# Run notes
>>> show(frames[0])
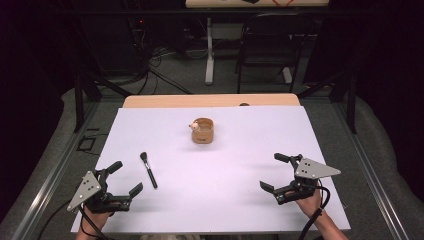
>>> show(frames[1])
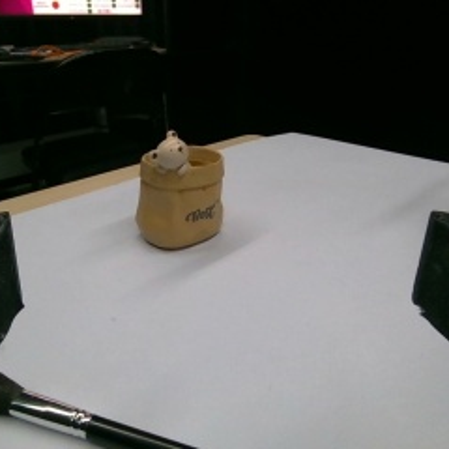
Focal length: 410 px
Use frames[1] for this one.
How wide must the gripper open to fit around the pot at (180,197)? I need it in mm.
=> 75
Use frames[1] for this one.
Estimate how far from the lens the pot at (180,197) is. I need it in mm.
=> 353
